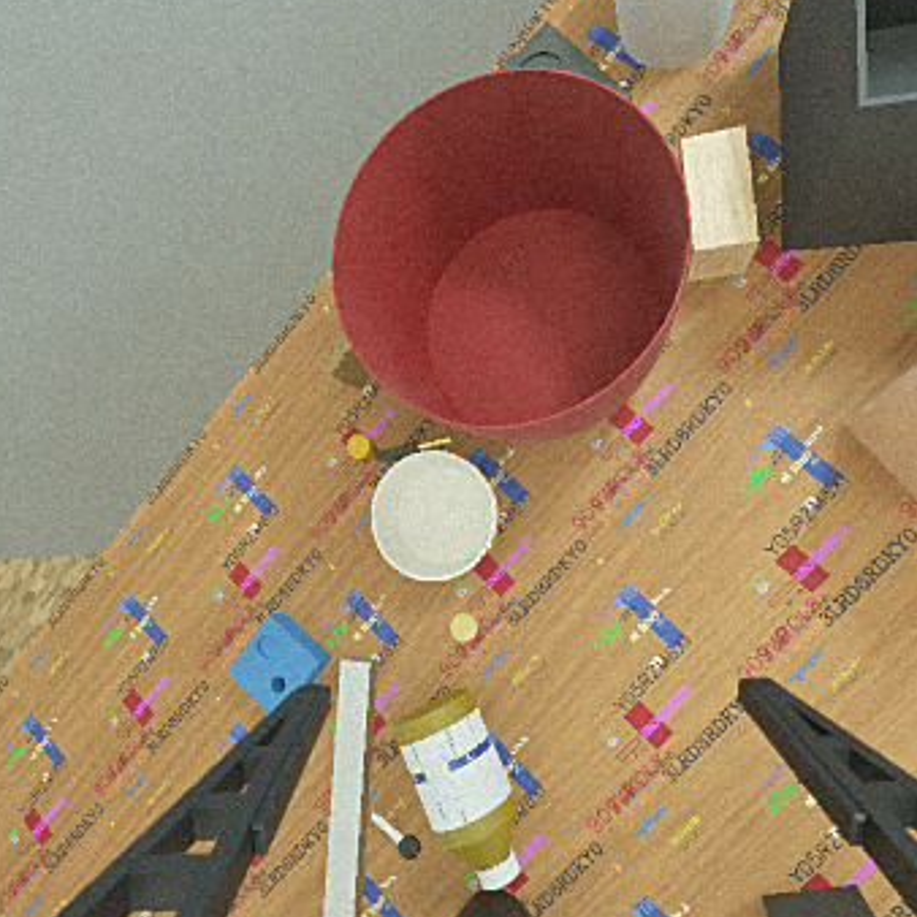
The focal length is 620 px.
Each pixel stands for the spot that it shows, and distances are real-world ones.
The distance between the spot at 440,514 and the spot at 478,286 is 0.19 metres.
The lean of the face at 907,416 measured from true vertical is 0°.
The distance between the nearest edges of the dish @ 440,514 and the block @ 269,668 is 0.11 metres.
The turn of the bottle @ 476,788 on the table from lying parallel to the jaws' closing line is 66°.
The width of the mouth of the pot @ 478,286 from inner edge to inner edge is 0.21 metres.
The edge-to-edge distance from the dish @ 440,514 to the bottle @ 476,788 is 0.09 metres.
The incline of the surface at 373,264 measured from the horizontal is 88°.
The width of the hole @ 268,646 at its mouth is 0.02 metres.
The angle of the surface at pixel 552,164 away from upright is 6°.
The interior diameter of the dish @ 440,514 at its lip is 0.10 metres.
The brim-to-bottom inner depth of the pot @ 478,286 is 0.15 metres.
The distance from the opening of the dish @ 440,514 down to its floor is 0.03 metres.
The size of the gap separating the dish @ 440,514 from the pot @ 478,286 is 0.02 metres.
